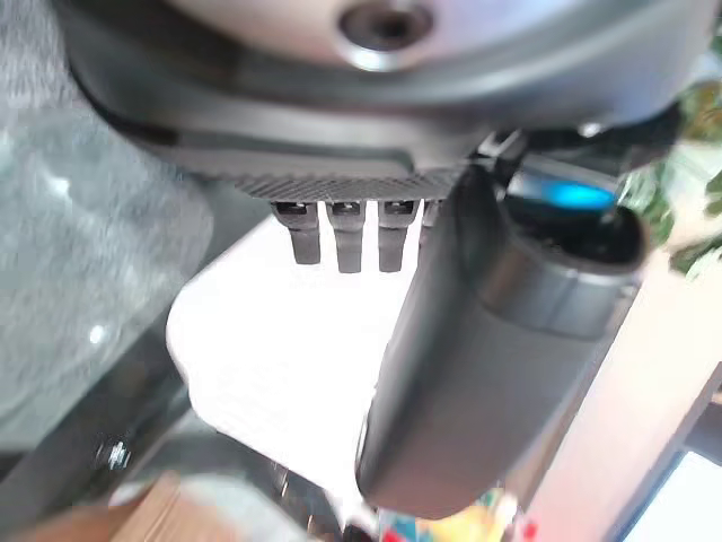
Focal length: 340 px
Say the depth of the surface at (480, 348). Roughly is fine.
It's 6 cm away.

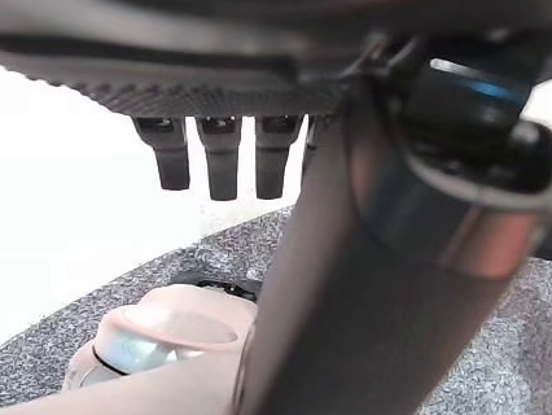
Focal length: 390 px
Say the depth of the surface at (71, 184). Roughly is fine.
It's 52 cm away.

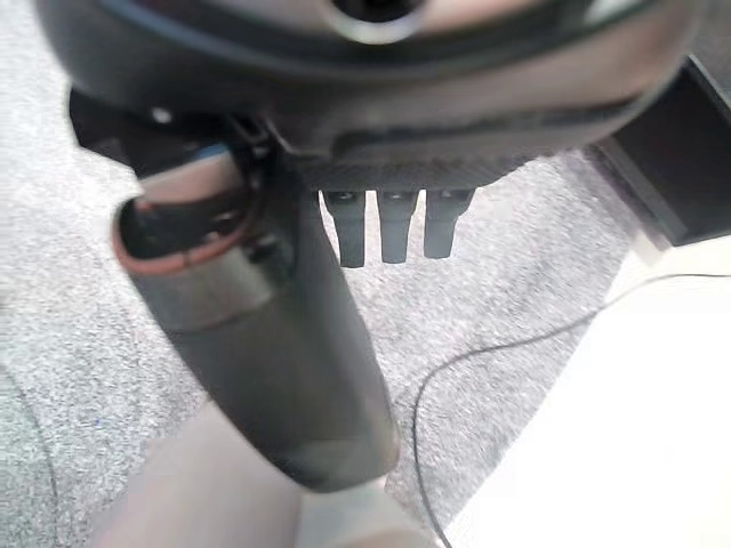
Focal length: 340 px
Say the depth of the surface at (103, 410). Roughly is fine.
It's 47 cm away.

